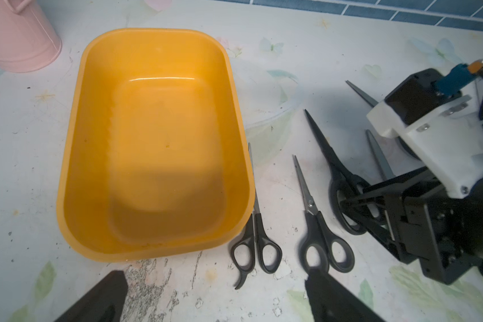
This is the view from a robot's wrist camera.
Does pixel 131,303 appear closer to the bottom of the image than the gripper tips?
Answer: yes
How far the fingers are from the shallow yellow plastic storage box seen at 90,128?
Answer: approximately 18.1 cm
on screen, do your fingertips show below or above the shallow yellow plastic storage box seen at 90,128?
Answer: below
